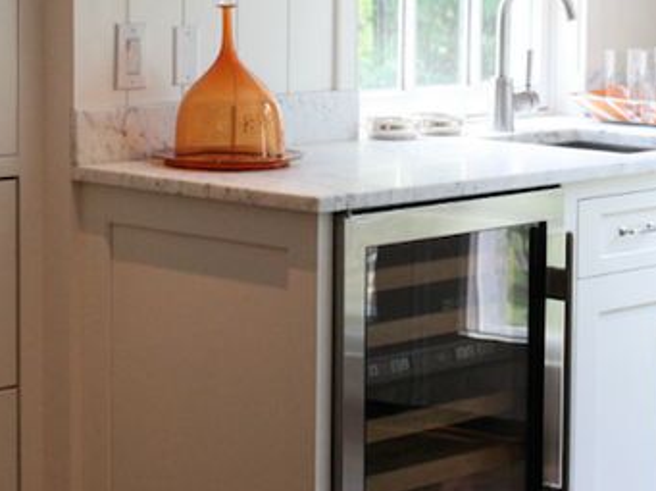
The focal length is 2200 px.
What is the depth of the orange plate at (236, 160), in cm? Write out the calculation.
Edge pixels: (162, 162), (295, 160)
Real size ≈ 24.0 cm
Apparent size = √((295 − 162)² + (162 − 160)²) = 133 px
Depth = focal length × real size ÷ apparent size = 2200 × 24.0 ÷ 133 = 397.0 cm
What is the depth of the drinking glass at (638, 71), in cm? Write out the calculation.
Edge pixels: (640, 48), (639, 100)
Real size ≈ 11.9 cm
Apparent size = √((640 − 639)² + (100 − 48)²) = 52 px
Depth = focal length × real size ÷ apparent size = 2200 × 11.9 ÷ 52 = 503.5 cm
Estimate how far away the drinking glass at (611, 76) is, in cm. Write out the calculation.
Edge pixels: (612, 48), (613, 97)
Real size ≈ 11.6 cm
Apparent size = √((613 − 612)² + (97 − 48)²) = 49 px
Depth = focal length × real size ÷ apparent size = 2200 × 11.6 ÷ 49 = 520.8 cm
